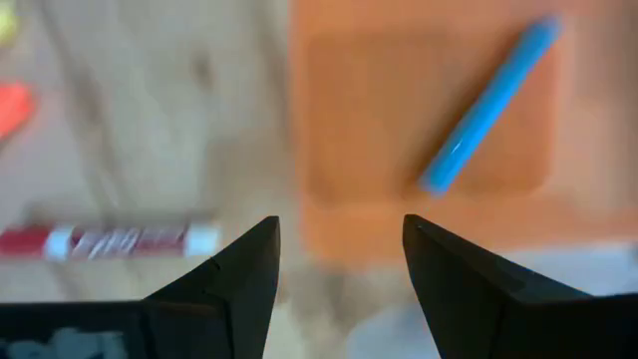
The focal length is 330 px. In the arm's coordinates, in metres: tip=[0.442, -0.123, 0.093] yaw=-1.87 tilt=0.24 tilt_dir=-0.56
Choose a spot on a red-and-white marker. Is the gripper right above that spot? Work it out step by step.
Red-and-white marker: pixel (45, 242)
Going straight down, the gripper lands at: (325, 187)
Error right in the picture ≈ -0.158 m
Error up in the picture ≈ -0.027 m
Picture right, in the arm's axes = (cos(yaw), sin(yaw)) = (cos(-1.87), sin(-1.87)) = (-0.295, -0.956)
Picture up, in the arm's axes = (-sin(yaw), cos(yaw)) = (0.956, -0.295)
Move = error right · picture right + error up · picture up = -0.158 · (-0.295, -0.956) + (-0.027) · (0.956, -0.295) = (0.021, 0.159) m
New position = tip + move = (0.442, -0.123) + (0.021, 0.159) = (0.463, 0.036) m
Distance to move = √(0.021² + 0.159²) = 0.160 m
Lined up (within 0.02 m)? 0.160 ≥ 0.02, so no
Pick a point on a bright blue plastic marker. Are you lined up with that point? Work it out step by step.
Bright blue plastic marker: pixel (471, 131)
Going straight down, the gripper lands at: (325, 187)
Error right in the picture ≈ 0.086 m
Error up in the picture ≈ 0.036 m
Picture right, in the arm's axes = (cos(yaw), sin(yaw)) = (cos(-1.87), sin(-1.87)) = (-0.295, -0.956)
Picture up, in the arm's axes = (-sin(yaw), cos(yaw)) = (0.956, -0.295)
Move = error right · picture right + error up · picture up = 0.086 · (-0.295, -0.956) + 0.036 · (0.956, -0.295) = (0.009, -0.093) m
New position = tip + move = (0.442, -0.123) + (0.009, -0.093) = (0.451, -0.216) m
Distance to move = √(0.009² + (-0.093)²) = 0.093 m
Lined up (within 0.02 m)? 0.093 ≥ 0.02, so no
